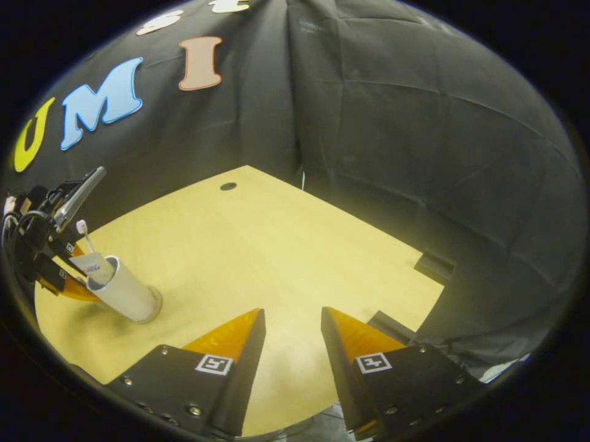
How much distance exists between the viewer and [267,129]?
0.62 metres

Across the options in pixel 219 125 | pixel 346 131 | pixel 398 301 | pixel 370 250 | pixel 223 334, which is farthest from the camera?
pixel 219 125

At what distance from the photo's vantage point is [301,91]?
50.7cm

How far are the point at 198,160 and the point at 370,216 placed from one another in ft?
1.94

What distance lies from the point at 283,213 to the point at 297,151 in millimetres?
359

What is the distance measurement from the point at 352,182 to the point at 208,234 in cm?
41.4

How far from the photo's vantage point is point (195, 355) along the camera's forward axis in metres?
0.06

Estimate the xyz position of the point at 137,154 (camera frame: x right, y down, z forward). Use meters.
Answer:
(-0.487, -0.240, 0.437)

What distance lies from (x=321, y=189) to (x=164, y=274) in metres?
0.55

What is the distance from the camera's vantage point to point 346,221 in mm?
403

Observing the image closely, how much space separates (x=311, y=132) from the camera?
573 mm

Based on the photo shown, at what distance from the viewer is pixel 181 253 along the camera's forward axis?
0.38 metres

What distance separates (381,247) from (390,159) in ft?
0.81

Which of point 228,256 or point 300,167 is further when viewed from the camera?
point 300,167

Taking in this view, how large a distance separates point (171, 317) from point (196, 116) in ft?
2.06

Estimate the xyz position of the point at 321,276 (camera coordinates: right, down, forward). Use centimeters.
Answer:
(4.3, 10.1, 30.5)

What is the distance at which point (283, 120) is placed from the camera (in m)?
0.60

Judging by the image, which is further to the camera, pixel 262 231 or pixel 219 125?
pixel 219 125

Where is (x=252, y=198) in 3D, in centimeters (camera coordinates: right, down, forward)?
(-11.2, -6.7, 50.9)

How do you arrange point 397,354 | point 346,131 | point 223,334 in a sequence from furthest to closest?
1. point 346,131
2. point 223,334
3. point 397,354

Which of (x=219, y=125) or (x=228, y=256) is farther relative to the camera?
(x=219, y=125)

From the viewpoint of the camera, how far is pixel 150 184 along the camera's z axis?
51.9 centimetres

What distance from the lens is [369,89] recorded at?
35.3 cm
